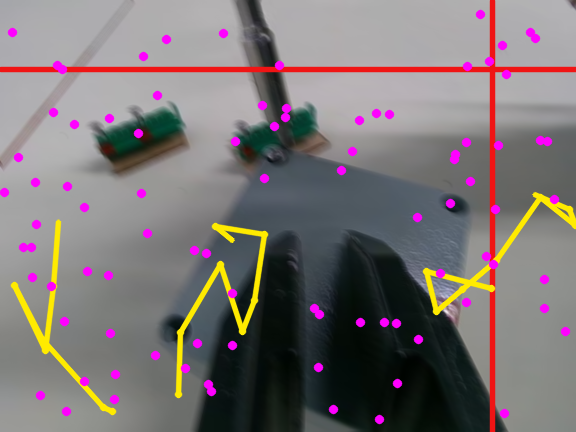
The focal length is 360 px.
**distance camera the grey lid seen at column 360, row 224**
That's 109 millimeters.

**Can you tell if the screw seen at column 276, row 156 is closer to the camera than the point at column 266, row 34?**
no

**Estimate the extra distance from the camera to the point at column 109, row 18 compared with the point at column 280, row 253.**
by 244 millimeters

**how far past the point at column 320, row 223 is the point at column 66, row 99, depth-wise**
Close to 142 millimeters.

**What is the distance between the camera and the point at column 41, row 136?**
Around 228 millimeters.

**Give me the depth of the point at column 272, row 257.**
It's roughly 82 millimeters from the lens.

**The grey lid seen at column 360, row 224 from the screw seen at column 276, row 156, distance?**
Around 37 millimeters.

